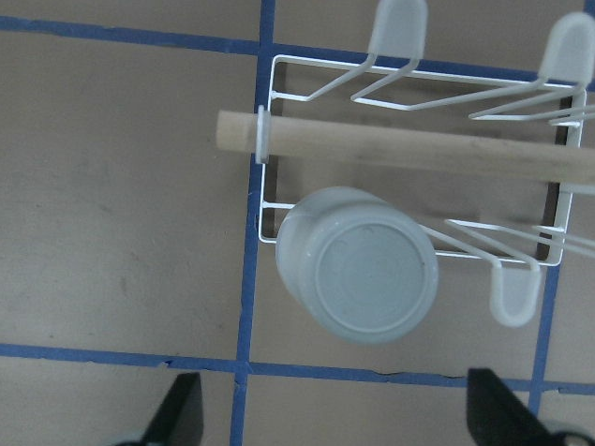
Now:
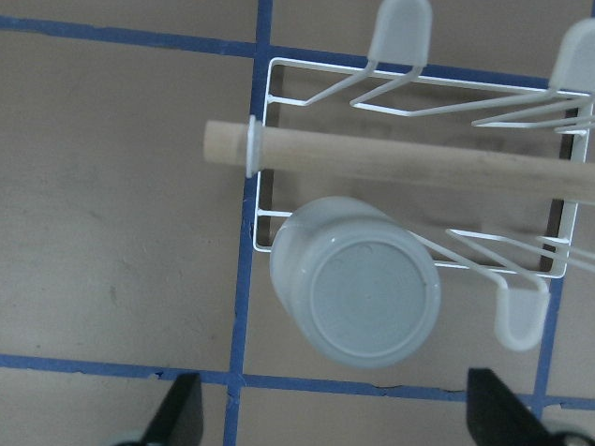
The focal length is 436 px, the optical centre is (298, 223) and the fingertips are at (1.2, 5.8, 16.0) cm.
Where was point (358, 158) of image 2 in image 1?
[360, 144]
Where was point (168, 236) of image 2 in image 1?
[176, 229]
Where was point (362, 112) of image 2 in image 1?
[362, 107]
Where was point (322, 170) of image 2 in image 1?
[326, 157]
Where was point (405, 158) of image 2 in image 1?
[403, 144]
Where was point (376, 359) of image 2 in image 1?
[378, 334]
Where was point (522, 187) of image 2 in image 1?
[513, 172]
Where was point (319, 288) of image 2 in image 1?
[324, 268]
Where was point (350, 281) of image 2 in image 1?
[353, 262]
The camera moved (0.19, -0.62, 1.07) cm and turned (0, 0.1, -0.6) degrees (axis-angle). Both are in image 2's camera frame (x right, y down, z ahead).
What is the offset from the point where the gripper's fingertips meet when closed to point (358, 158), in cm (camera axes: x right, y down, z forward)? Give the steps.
In image 1: (360, 144)
Lens distortion: small, but the shift is too small to rely on once the turn is undone
Depth by eye ~ 14.0 cm
Right of the camera = (x - centre x) * depth / focal length = (358 - 298) * 14.0 / 436 = 1.9 cm
Down from the camera = (y - centre y) * depth / focal length = (158 - 223) * 14.0 / 436 = -2.1 cm
Offset = (right, down, depth) - fingertips = (1.9, -2.1, 14.0) - (1.2, 5.8, 16.0) = (0.7, -7.9, -2.0) cm
Between the fingers? no
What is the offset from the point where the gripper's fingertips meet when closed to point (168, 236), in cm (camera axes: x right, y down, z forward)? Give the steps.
In image 1: (176, 229)
Lens distortion: small
Corrected for the turn = (176, 229) rotated by (0, -0.1, 0.6) degrees = (175, 228)
Shift in y = 228 - 236 = -8 px, too small to triangulate
Depth by eye ~ 31.5 cm
Right of the camera = (x - centre x) * depth / focal length = (168 - 298) * 31.5 / 436 = -9.4 cm
Down from the camera = (y - centre y) * depth / focal length = (236 - 223) * 31.5 / 436 = 0.9 cm
Offset = (right, down, depth) - fingertips = (-9.4, 0.9, 31.5) - (1.2, 5.8, 16.0) = (-10.6, -4.9, 15.5) cm
Between the fingers? no
